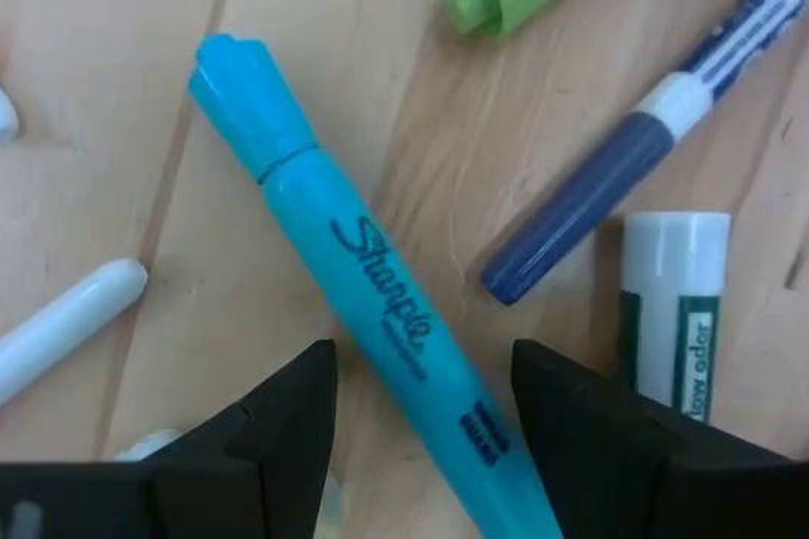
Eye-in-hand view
On a mirror-reversed display of this view, which side of the navy-and-white marker @ (632, 150) would the turquoise marker @ (376, 324) show up on, left or right?
=> right
Would the centre of the photo get closer to the navy-and-white marker @ (632, 150) if the navy-and-white marker @ (632, 150) were nudged slightly rightward?
=> no
After rotating the image 180 degrees, would the turquoise marker @ (376, 324) be shown higher than the navy-and-white marker @ (632, 150)?
=> yes
